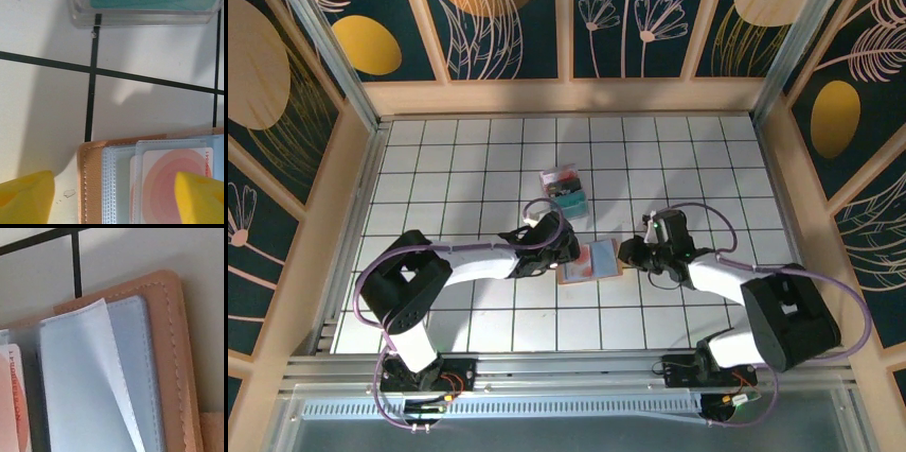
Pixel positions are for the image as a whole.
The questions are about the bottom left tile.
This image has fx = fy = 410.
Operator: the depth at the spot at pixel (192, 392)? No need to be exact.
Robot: 110 mm
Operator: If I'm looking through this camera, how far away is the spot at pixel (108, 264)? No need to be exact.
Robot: 138 mm
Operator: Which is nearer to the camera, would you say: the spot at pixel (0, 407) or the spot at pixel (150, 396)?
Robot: the spot at pixel (150, 396)
